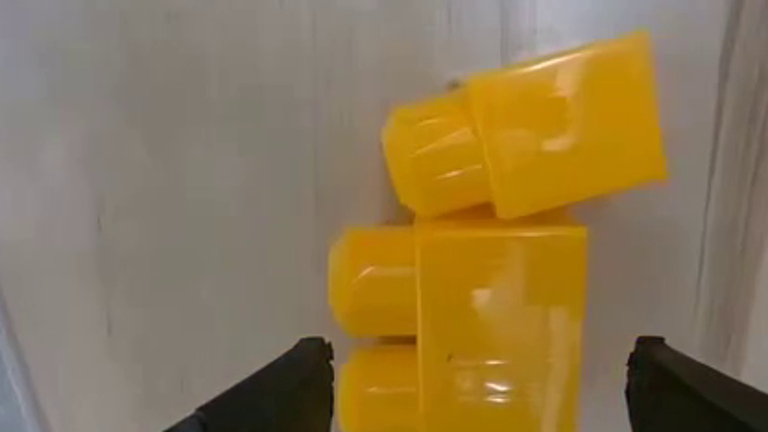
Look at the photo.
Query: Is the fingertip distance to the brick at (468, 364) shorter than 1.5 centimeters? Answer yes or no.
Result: No
